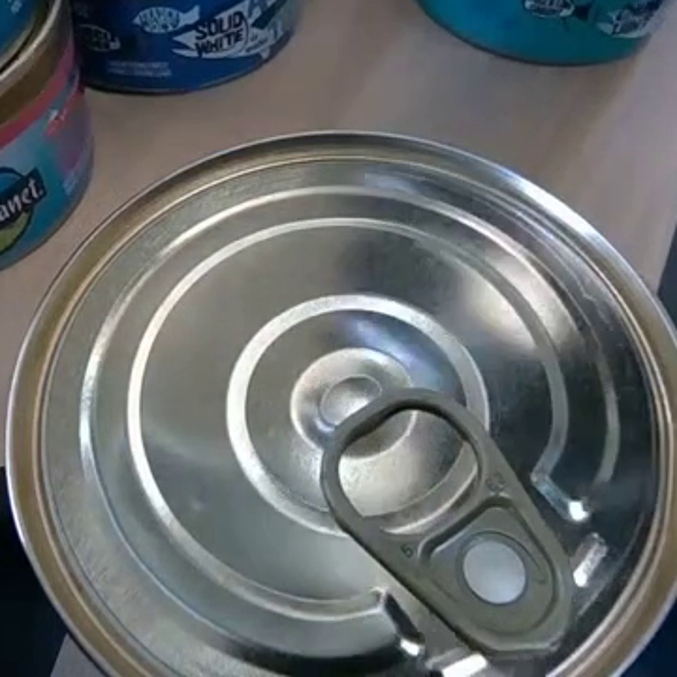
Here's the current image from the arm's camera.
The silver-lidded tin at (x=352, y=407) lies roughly 0.03 m from the fingertips.
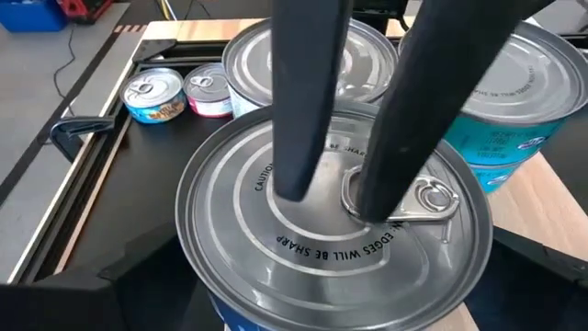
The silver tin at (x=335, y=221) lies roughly 0.03 m from the fingertips.
